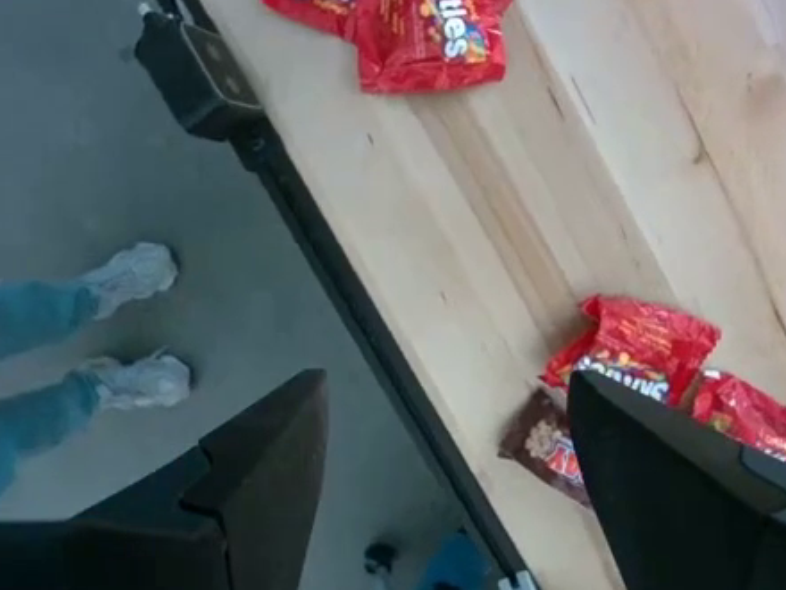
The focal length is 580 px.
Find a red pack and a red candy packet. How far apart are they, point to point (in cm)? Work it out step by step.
Red pack: at (740, 412), depth ≈ 29.5 cm
Red candy packet: at (426, 36), depth ≈ 27.9 cm
Offset across the image ≈ 24.5 cm
Depth offset = 29.5 - 27.9 = 1.6 cm
Straight-line distance = √(offset across the image² + depth offset²) = √(24.5² + 1.6²) = 24.6 cm
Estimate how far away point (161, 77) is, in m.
0.262
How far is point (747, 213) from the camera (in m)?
0.288
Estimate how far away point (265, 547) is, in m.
0.072
